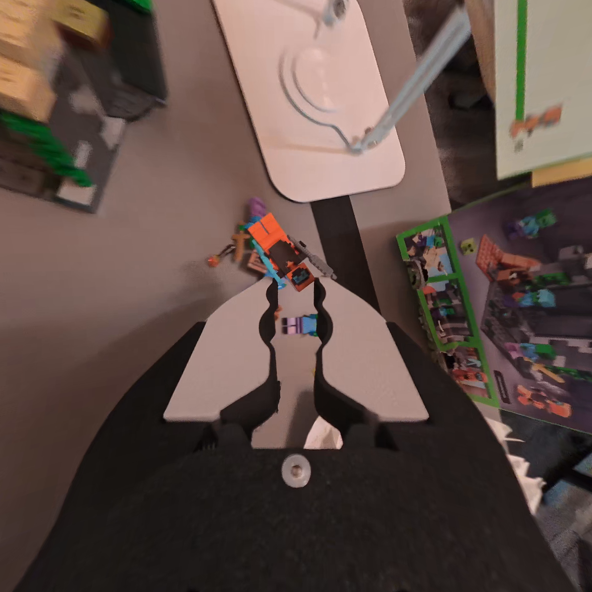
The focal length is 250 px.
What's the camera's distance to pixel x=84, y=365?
About 177 millimeters.
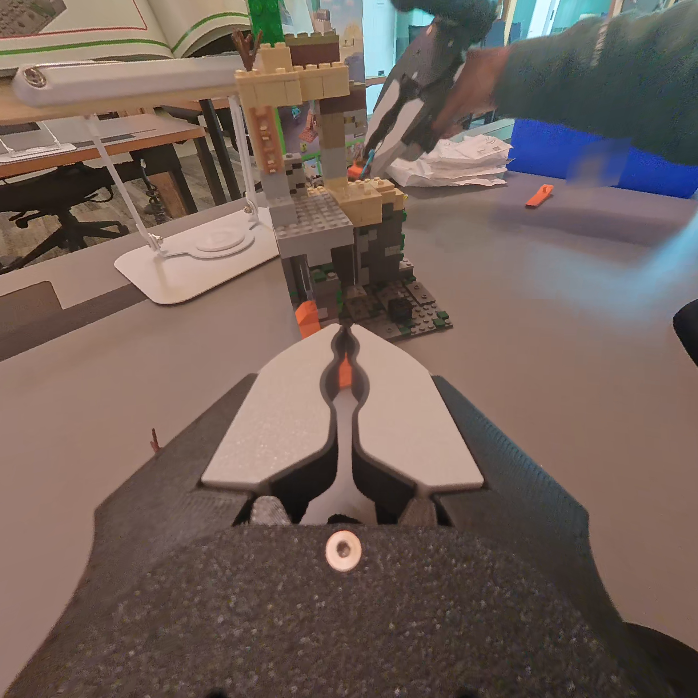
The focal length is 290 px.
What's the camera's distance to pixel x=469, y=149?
About 520 millimeters.
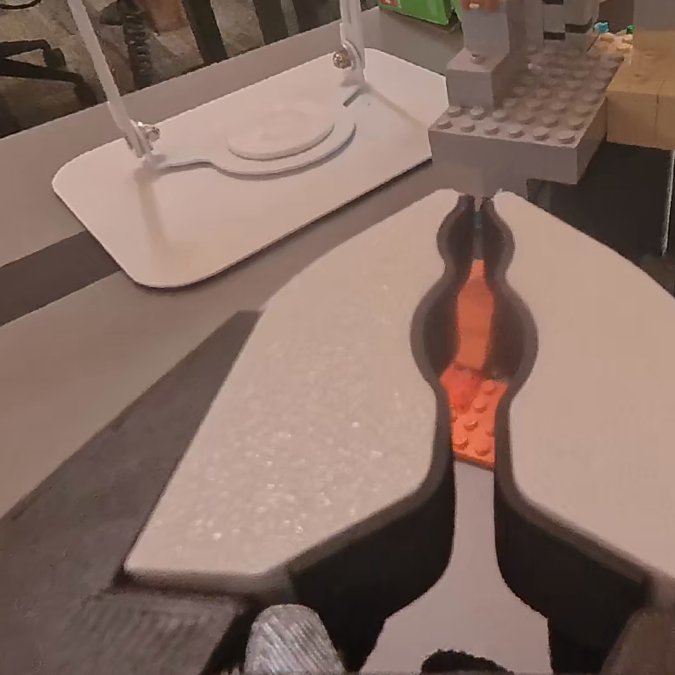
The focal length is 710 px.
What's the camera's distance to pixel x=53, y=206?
About 422 millimeters.
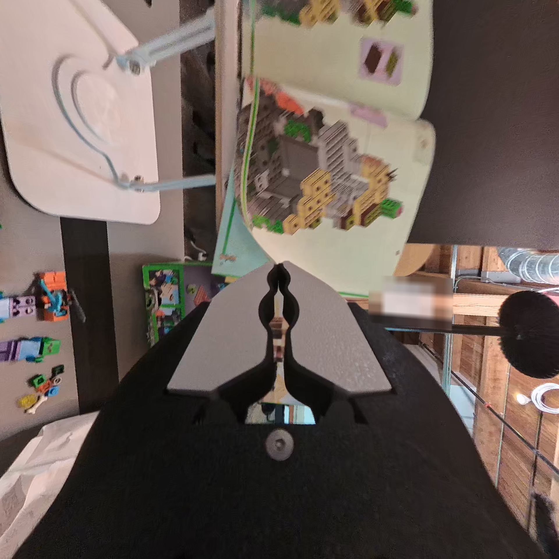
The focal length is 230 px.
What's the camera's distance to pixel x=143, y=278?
About 312 millimeters.
